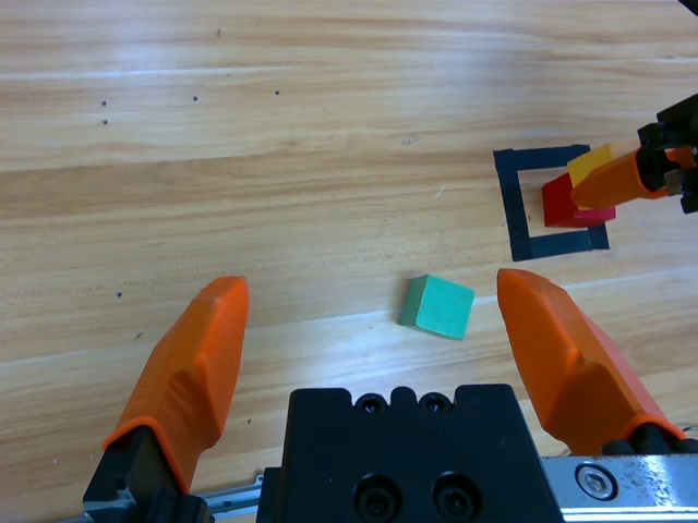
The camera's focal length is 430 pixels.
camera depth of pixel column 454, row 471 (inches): 2.6
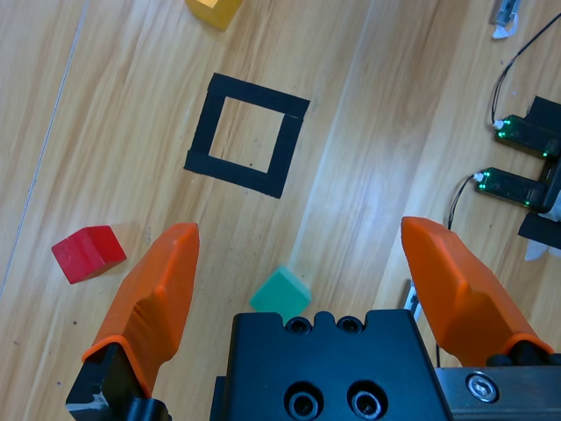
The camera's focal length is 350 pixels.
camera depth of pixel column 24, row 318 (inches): 14.3
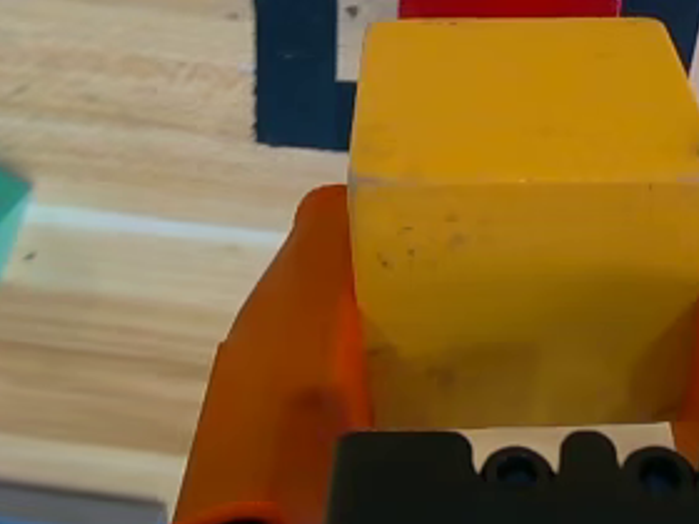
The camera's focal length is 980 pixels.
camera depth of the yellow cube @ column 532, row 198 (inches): 4.2
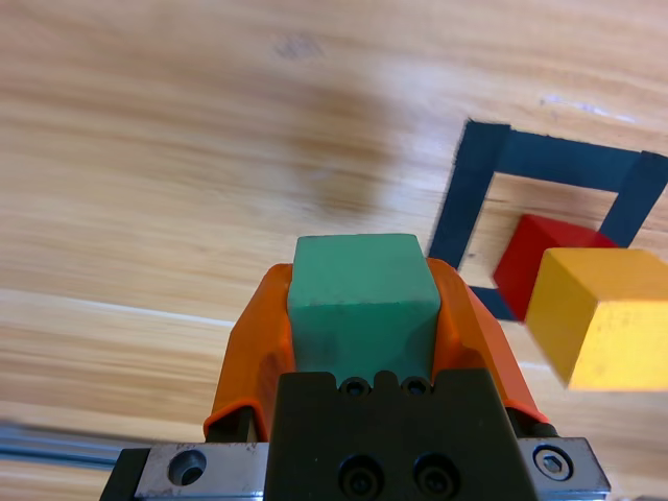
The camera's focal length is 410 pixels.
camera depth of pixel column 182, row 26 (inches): 6.4
